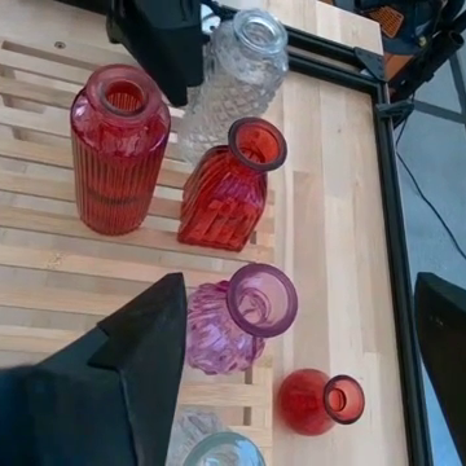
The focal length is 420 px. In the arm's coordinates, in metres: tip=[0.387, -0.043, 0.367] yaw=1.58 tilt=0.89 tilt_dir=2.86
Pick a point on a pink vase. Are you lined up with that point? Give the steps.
Pink vase: at (240, 317)
Spot straight below the gripper: (170, 394)
Offset right in the image ≈ 0.012 m
Offset up in the image ≈ 0.023 m
Image right, in the arm's axes = (cos(yaw), sin(yaw)) = (cos(1.58), sin(1.58)) = (-0.009, 1.000)
Image up, in the arm's axes = (-sin(yaw), cos(yaw)) = (-1.000, -0.009)
Move = offset right × image right + offset up × image up = 0.012 × (-0.009, 1.000) + 0.023 × (-1.000, -0.009) = (-0.023, 0.012) m
Target = tip + move = (0.387, -0.043) + (-0.023, 0.012) = (0.364, -0.031) m
Distance to move = √((-0.023)² + 0.012²) = 0.026 m
Lined up (within 0.02 m)? 0.026 ≥ 0.02, so no
